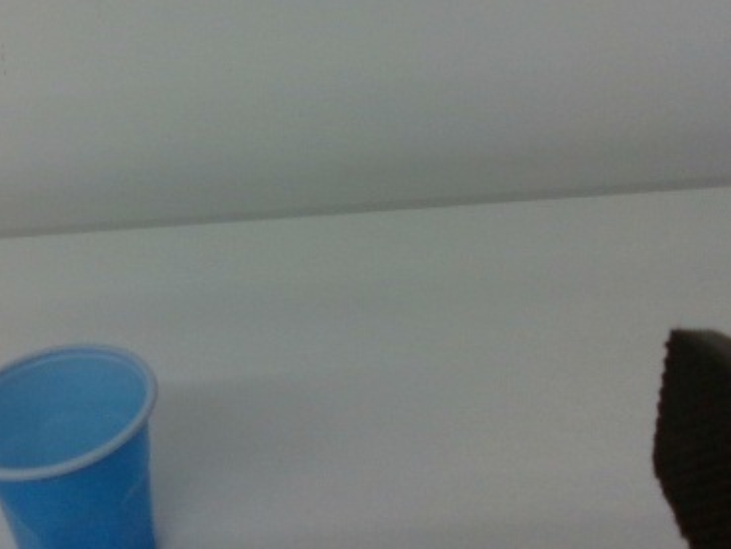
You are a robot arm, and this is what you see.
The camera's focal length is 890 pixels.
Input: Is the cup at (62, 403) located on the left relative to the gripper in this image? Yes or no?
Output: Yes
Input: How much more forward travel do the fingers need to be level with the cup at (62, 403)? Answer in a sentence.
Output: The axial distance from the jaws to the cup at (62, 403) is 21 cm.
